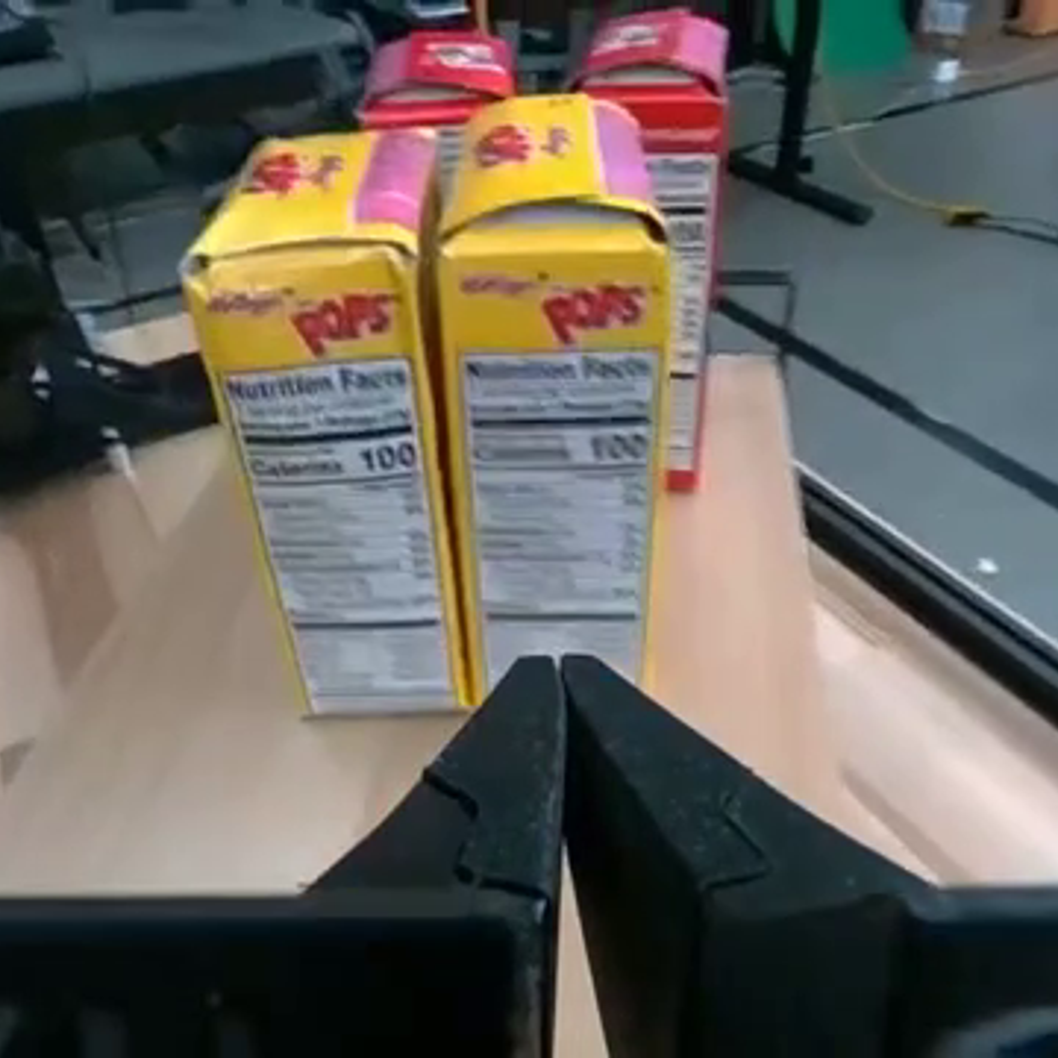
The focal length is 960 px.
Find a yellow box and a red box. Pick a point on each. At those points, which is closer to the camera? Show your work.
Yellow box: pixel (304, 254), depth ≈ 16.8 cm
Red box: pixel (656, 54), depth ≈ 23.9 cm
Depths: 16.8 < 23.9
Closer: yellow box
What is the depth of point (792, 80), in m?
3.248
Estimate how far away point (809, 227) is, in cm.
298.4
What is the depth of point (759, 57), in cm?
405.8
